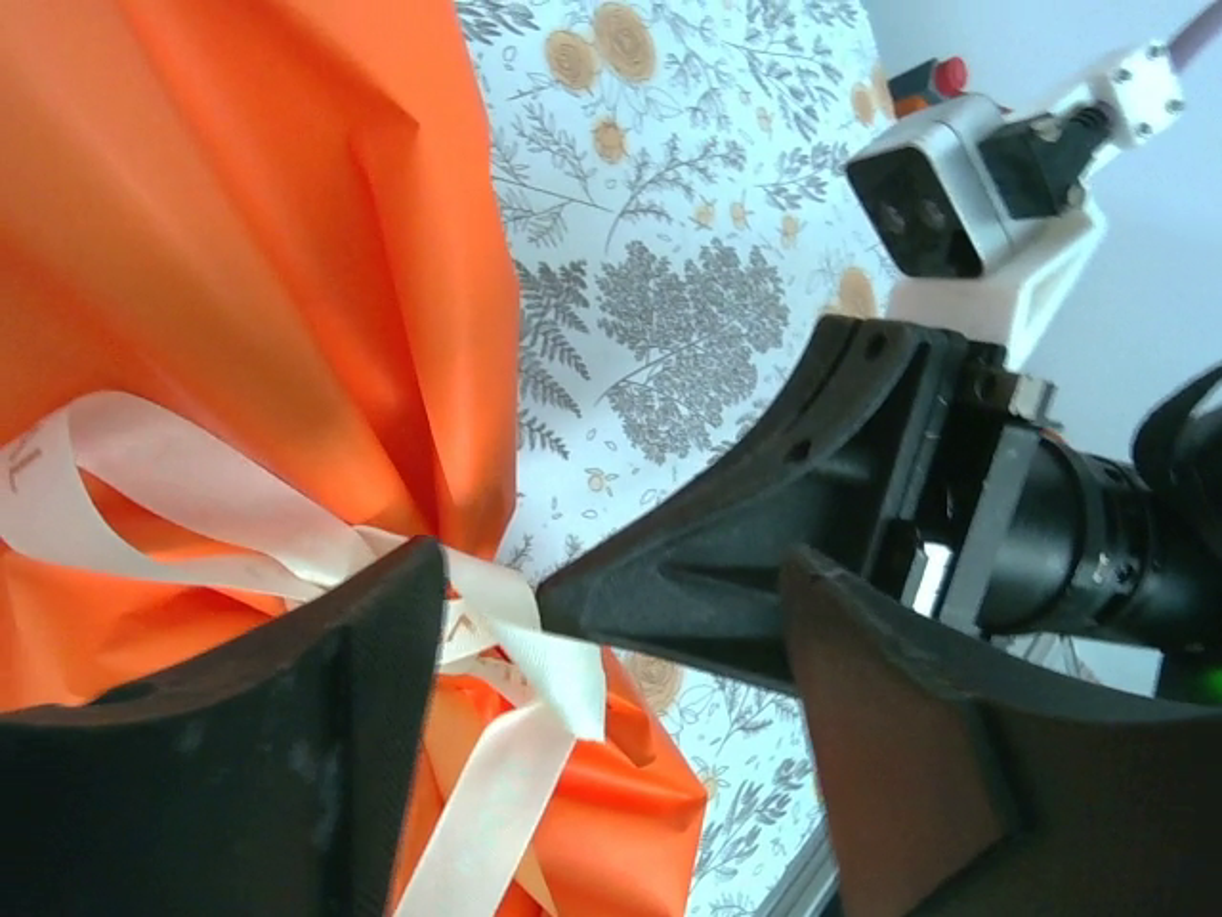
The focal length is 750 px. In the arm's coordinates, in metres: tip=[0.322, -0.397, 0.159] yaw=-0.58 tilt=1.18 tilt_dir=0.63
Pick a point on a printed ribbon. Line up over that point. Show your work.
Printed ribbon: pixel (134, 444)
Where the gripper would land: (474, 561)
Offset right in the image ≈ -0.075 m
Offset up in the image ≈ 0.023 m
Image right, in the arm's axes = (cos(yaw), sin(yaw)) = (cos(-0.58), sin(-0.58)) = (0.836, -0.548)
Image up, in the arm's axes = (-sin(yaw), cos(yaw)) = (0.548, 0.836)
Move = offset right * image right + offset up * image up = -0.075 * (0.836, -0.548) + 0.023 * (0.548, 0.836) = (-0.050, 0.060) m
Goal = tip + move = (0.322, -0.397) + (-0.050, 0.060) = (0.272, -0.337) m
Length of the move = sqrt((-0.050)^2 + 0.060^2) = 0.078 m
Lined up before moving (within 0.02 m)? 0.078 >= 0.02, so no
